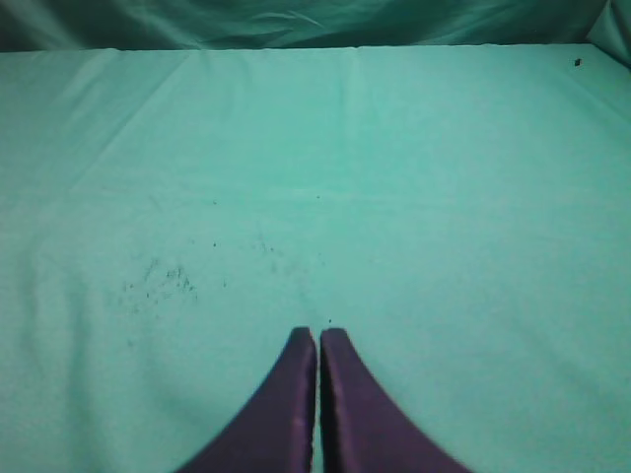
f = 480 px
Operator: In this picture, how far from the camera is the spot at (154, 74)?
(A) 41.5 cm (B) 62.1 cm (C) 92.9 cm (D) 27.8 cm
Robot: (B)
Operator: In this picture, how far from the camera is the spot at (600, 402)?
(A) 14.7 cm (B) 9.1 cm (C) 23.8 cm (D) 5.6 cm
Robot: (C)
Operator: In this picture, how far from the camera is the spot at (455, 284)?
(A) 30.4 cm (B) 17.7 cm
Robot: (A)
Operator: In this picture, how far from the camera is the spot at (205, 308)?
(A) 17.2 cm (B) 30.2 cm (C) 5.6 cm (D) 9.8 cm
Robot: (B)
